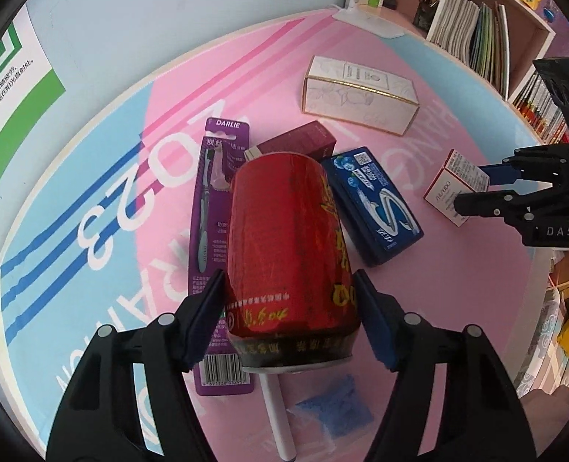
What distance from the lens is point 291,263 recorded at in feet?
0.291

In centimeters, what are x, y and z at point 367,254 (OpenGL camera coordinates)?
(5.7, -1.7, -15.0)

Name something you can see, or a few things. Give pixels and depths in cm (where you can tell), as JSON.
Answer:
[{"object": "white gold-edged box", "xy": [359, 96], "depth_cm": 16.9}, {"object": "maroon box", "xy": [296, 142], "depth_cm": 16.0}, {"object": "bookshelf", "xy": [485, 37]}, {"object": "pink table mat", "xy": [455, 285], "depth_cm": 15.2}, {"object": "red drink can", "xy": [285, 229], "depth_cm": 9.5}, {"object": "white pen", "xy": [278, 422]}]

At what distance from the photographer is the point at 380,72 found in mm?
169

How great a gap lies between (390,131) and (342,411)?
0.802ft

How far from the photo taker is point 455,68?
283 millimetres

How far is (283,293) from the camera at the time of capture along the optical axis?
3.30 inches

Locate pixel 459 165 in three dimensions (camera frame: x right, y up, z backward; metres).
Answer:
(0.135, 0.049, -0.132)

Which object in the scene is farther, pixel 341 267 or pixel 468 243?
pixel 468 243

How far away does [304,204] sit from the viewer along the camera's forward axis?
102 mm

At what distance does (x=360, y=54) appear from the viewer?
0.856 ft

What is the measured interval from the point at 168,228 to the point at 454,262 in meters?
0.245

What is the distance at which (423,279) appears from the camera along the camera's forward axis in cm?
15.5

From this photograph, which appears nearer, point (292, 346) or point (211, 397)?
point (292, 346)

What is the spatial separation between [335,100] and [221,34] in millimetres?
306

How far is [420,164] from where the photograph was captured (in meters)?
0.191

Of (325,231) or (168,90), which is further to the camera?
(168,90)

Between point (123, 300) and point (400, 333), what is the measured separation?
19.3 cm
